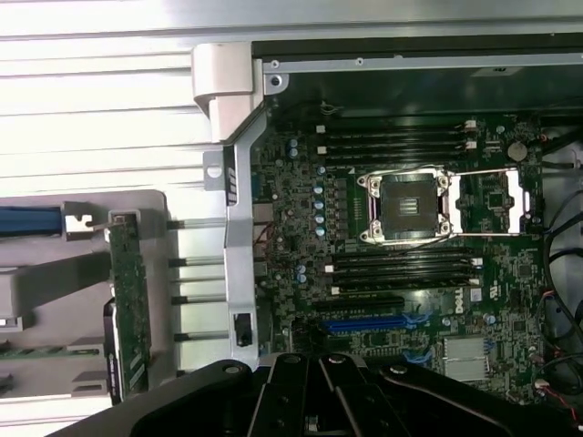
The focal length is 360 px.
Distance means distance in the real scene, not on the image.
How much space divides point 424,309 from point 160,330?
10.80 inches

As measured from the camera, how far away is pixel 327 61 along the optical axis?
0.209 meters

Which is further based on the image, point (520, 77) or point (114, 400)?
point (114, 400)

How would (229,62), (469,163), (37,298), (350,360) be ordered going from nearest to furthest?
(350,360) → (229,62) → (37,298) → (469,163)

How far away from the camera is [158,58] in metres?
0.369

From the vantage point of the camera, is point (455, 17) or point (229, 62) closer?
point (229, 62)

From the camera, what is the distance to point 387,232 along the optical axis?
0.362 metres

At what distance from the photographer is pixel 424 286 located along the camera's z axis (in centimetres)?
36.0

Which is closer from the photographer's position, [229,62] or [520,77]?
[229,62]

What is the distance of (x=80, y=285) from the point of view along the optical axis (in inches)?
12.57

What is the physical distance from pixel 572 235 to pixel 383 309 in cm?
22.3

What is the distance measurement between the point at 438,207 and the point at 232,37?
273 millimetres

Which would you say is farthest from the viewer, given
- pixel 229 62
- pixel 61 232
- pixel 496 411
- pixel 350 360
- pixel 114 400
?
pixel 61 232

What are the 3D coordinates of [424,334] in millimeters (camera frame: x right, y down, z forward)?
(138, 115, 367)

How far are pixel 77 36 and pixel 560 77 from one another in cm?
43.9

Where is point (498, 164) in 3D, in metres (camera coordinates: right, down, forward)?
(0.213, -0.060, 0.364)

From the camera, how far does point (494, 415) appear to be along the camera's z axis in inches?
3.05

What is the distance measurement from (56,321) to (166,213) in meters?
0.160

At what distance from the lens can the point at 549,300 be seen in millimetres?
372

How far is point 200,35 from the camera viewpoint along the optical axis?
0.369m

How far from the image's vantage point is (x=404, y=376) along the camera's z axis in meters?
0.099

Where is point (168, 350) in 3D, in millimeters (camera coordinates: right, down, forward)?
(-129, 135, 374)

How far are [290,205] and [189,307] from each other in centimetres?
15.2
